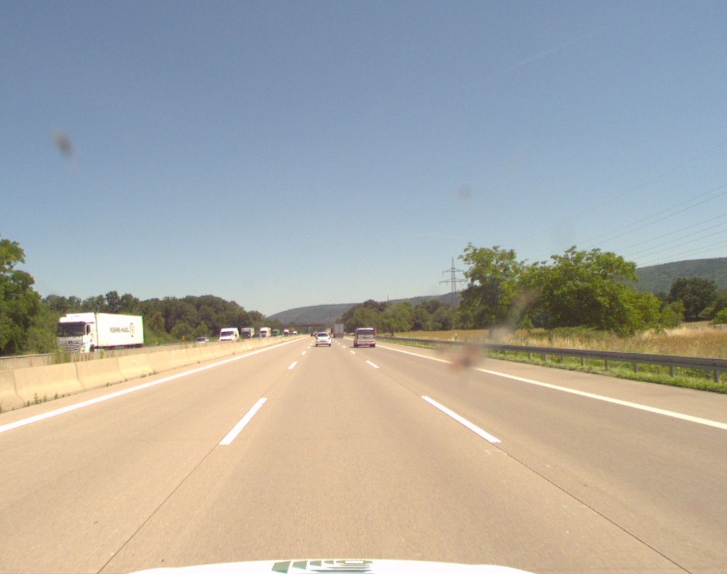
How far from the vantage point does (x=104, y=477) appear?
6340 mm

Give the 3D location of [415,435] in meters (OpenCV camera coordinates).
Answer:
(0.72, 2.13, 8.85)

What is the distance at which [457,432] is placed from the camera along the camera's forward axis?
9.26 m

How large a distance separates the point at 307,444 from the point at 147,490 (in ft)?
9.13

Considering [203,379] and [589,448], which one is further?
[203,379]

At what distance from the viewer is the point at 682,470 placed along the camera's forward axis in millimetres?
6746

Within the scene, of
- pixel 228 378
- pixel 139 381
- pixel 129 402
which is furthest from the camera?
pixel 228 378

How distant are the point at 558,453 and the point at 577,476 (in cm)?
127

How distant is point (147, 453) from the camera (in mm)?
7601

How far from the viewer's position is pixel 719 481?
20.2 ft

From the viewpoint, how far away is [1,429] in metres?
9.66

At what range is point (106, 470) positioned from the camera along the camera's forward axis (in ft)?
21.7

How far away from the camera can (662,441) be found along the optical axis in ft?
27.2

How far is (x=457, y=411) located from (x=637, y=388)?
6767 millimetres

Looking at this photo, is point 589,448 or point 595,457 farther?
point 589,448

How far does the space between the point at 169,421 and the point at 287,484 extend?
5191 mm

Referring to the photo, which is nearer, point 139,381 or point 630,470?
point 630,470

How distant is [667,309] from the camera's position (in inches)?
2391

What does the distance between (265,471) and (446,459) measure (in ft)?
7.04

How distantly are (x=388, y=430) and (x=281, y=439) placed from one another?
174 cm

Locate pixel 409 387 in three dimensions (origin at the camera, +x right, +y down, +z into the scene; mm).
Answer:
(1188, 2695, 16641)

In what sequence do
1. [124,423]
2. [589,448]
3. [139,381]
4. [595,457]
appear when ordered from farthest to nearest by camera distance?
[139,381], [124,423], [589,448], [595,457]

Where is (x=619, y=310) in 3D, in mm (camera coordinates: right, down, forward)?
(21120, 2108, 53403)
